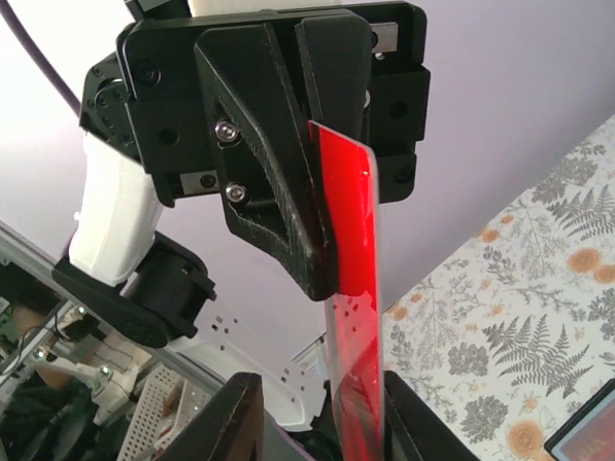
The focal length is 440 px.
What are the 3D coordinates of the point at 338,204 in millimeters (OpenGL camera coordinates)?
(6, 5, -84)

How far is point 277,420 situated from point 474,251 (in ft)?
1.437

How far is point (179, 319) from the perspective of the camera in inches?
16.85

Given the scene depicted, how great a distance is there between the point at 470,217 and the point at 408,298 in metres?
0.198

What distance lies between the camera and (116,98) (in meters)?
0.242

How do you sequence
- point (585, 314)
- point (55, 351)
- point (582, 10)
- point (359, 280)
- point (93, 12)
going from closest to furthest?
point (359, 280), point (585, 314), point (93, 12), point (582, 10), point (55, 351)

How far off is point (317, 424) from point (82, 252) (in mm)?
324

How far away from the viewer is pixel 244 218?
13.4 centimetres

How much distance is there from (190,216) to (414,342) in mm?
429

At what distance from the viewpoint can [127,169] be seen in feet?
0.957

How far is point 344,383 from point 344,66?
78 mm

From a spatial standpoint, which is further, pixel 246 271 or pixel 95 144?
pixel 246 271

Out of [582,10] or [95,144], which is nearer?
[95,144]

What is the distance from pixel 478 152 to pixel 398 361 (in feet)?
1.280

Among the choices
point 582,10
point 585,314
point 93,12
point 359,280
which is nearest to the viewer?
point 359,280

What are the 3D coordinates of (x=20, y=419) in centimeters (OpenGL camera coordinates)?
(-203.8, -134.0, -310.9)

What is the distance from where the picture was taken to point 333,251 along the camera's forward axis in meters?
0.086

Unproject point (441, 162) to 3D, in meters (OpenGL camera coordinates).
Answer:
(0.236, 0.121, -0.779)

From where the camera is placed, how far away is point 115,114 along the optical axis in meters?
0.252

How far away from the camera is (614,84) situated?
2.491 feet

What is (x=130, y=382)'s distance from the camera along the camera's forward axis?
4.589ft

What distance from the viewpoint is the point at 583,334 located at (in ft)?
1.687
